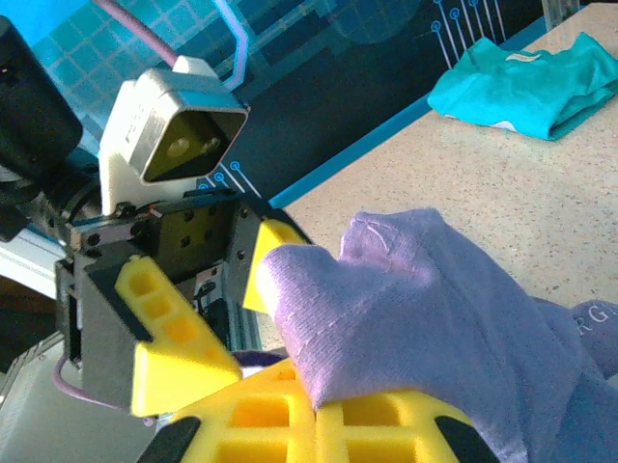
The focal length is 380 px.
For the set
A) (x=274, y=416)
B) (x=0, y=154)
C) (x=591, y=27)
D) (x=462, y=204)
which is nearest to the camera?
(x=274, y=416)

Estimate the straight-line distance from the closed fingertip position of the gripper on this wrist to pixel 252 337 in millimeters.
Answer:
415

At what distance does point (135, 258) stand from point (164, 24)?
0.541 meters

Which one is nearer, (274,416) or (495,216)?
(274,416)

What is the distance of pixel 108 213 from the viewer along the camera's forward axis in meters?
0.180

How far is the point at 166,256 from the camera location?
0.187 meters

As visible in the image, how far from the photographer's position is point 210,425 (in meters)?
0.062

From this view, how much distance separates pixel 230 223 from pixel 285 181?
52.9 centimetres

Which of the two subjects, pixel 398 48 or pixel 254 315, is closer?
pixel 254 315

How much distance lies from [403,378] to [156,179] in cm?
13.3

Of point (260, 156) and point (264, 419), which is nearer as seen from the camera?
point (264, 419)

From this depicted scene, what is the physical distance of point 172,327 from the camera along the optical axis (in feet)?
0.438

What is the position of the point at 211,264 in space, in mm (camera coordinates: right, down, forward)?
(-57, 17, 221)

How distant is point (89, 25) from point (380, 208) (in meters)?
0.493

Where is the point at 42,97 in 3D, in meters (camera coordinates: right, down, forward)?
(-0.129, -0.066, 0.181)

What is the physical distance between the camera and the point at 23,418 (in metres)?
0.647

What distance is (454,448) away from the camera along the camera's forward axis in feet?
0.180

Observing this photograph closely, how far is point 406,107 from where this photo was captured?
71.2cm

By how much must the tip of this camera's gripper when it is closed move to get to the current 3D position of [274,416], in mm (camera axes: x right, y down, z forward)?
(-8, 0, -20)

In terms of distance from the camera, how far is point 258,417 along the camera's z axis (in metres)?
0.073

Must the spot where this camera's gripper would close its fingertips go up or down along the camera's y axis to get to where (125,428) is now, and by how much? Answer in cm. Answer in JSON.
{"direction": "down", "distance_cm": 22.2}

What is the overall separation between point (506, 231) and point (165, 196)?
1.139 feet

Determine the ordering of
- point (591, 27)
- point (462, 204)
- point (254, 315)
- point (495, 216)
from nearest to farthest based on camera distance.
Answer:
1. point (495, 216)
2. point (462, 204)
3. point (254, 315)
4. point (591, 27)

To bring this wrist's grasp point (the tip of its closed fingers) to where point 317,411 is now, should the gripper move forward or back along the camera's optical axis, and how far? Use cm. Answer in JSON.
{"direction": "back", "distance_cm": 2.8}

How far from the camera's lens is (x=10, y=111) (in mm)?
168

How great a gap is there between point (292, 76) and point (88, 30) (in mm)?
307

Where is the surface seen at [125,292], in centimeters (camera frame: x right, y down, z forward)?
(-6.6, 2.0, 13.4)
